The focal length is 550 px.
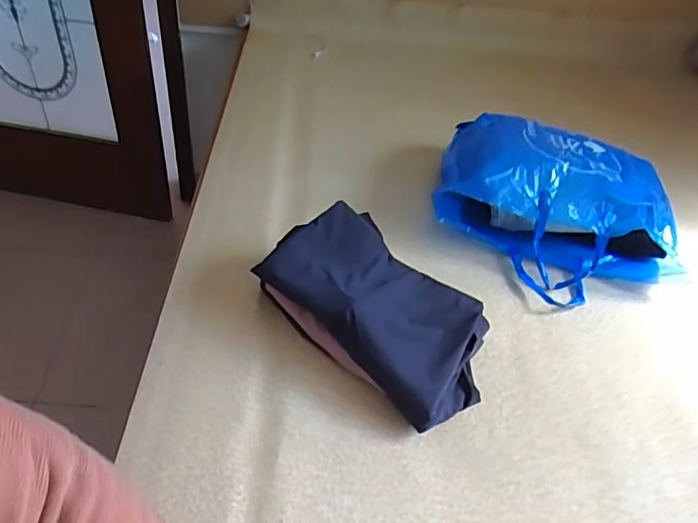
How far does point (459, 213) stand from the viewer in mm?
1066

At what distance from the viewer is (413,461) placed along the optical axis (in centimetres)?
69.6

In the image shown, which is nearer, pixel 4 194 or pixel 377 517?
pixel 377 517

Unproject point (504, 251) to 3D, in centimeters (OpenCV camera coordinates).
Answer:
(27.6, -1.8, 101.9)

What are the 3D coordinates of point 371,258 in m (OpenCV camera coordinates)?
(0.030, -0.004, 0.815)

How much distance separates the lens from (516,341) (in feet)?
2.857

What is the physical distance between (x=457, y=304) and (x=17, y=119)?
1723 millimetres

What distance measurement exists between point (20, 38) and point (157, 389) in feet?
4.761

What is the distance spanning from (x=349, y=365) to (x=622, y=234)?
1.807ft

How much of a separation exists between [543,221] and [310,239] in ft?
1.363

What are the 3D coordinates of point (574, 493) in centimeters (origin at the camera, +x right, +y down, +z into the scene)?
(27.4, 28.4, 70.8)

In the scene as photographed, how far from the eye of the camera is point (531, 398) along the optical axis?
79.7cm

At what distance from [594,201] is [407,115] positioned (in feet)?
1.925

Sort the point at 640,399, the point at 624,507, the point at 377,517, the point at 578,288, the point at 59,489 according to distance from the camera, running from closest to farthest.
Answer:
the point at 59,489
the point at 377,517
the point at 624,507
the point at 640,399
the point at 578,288

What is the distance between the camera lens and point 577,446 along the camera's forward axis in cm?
75.6

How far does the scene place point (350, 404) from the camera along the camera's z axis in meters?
0.738

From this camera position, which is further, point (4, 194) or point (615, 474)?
point (4, 194)

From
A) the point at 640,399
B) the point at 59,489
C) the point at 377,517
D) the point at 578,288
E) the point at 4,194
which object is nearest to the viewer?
the point at 59,489

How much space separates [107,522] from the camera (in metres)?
0.339

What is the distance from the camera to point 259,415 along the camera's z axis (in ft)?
2.293

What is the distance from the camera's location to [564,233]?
1.014 m

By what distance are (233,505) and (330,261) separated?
34.6 cm

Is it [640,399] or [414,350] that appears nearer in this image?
[414,350]
